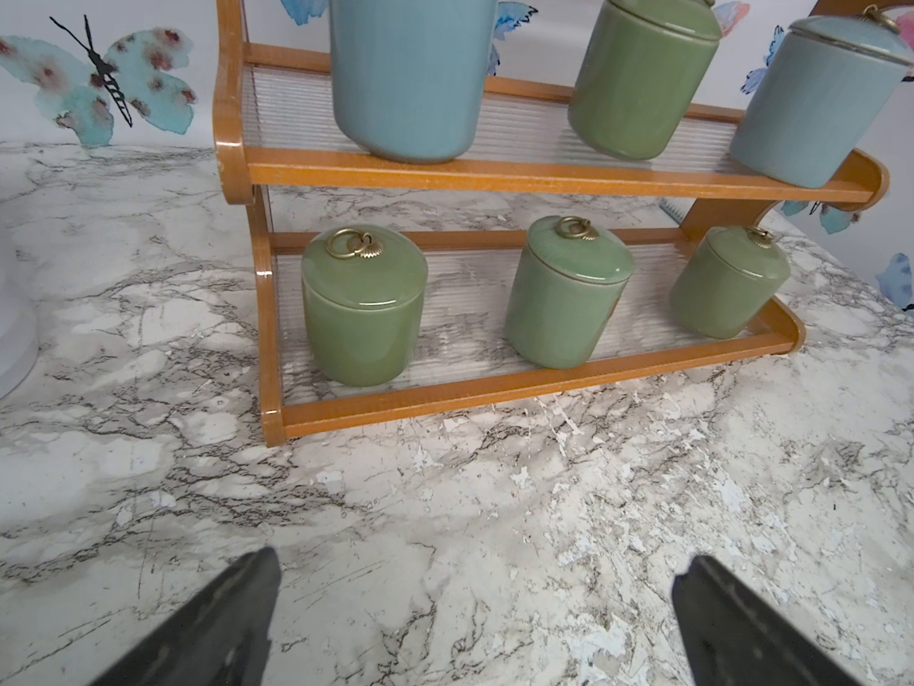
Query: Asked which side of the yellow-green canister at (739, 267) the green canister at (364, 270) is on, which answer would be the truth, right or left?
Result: Left
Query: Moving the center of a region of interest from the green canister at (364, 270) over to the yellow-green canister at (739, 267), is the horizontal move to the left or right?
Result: Right
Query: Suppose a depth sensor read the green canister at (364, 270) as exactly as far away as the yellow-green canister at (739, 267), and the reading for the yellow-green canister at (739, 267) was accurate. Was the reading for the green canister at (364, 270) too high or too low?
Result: Too high
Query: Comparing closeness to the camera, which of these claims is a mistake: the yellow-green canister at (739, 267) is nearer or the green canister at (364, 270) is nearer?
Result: The yellow-green canister is nearer
